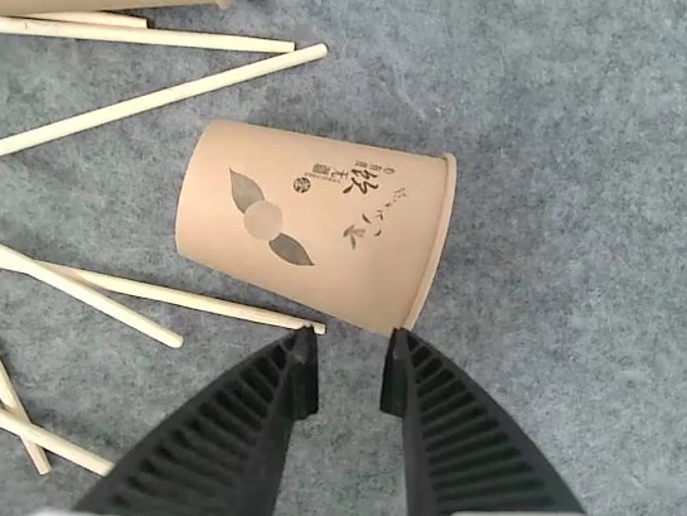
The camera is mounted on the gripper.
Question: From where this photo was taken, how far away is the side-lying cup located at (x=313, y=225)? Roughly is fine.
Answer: 181 millimetres.

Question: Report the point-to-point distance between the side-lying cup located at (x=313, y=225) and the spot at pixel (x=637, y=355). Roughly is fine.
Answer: 182 millimetres.

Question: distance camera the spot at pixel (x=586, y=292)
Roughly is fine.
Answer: 266 millimetres.

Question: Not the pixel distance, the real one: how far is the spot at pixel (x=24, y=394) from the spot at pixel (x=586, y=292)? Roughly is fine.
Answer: 244 millimetres.

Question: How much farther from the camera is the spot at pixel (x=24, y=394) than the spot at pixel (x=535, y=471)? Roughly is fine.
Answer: 136 millimetres.

